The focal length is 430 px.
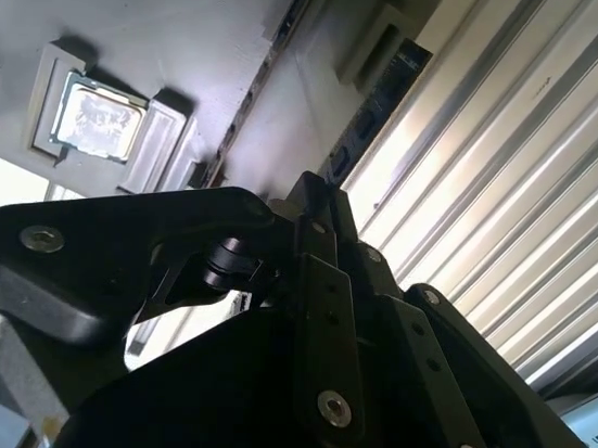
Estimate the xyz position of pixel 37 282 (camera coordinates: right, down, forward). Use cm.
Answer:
(-4.0, 0.9, 6.6)

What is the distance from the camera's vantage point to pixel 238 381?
71 mm

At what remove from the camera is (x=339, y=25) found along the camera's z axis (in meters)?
0.184

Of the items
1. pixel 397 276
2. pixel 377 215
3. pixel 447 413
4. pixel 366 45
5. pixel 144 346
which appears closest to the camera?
pixel 447 413

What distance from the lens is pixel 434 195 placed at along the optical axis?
0.766 feet

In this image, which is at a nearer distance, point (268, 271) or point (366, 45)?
point (268, 271)

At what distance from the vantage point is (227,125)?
0.208 meters

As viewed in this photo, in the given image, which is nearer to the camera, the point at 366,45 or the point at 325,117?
the point at 366,45

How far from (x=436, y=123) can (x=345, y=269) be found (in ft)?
0.419

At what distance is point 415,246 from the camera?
251 millimetres

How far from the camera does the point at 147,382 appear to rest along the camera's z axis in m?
0.065

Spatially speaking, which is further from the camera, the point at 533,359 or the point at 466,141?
the point at 533,359

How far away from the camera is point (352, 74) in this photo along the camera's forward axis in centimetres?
18.6

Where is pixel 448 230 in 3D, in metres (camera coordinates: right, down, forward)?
(0.086, 0.004, 0.245)

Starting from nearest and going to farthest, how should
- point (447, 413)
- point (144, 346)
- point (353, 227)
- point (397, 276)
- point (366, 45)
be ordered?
point (447, 413) < point (353, 227) < point (366, 45) < point (397, 276) < point (144, 346)

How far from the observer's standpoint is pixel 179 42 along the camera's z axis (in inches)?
7.41

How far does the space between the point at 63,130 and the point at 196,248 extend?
142 mm

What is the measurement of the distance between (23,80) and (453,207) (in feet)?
0.738

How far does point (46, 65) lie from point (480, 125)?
0.204 metres

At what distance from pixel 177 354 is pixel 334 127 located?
157mm

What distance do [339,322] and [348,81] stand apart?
0.461 ft

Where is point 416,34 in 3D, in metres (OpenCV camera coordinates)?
(0.053, -0.085, 0.189)

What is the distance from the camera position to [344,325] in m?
0.082
